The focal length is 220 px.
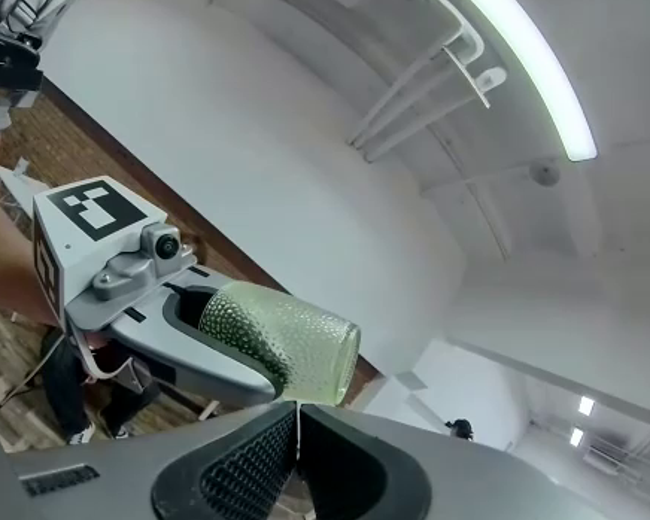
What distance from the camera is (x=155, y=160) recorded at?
56.33 inches

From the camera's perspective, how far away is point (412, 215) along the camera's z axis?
2.25 m

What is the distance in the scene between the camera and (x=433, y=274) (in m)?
2.37

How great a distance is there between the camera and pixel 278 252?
5.828 feet

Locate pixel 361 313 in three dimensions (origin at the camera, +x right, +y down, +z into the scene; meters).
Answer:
(0.344, 0.491, 2.053)

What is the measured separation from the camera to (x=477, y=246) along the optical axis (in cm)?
234.4

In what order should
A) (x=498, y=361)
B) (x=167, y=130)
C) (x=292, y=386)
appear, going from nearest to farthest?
(x=292, y=386) → (x=167, y=130) → (x=498, y=361)

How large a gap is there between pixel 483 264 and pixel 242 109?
290.7cm

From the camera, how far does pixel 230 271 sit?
5.823ft

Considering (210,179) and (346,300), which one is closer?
(210,179)

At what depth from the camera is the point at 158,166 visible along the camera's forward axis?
4.730 ft

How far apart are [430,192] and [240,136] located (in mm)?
1870

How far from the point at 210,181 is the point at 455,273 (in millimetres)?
2660

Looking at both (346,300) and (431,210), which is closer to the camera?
(346,300)

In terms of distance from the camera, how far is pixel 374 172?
6.886 feet

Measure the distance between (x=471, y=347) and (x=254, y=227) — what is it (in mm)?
2268

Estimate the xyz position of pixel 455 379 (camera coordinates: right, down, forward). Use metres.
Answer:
(1.805, 1.538, 2.616)
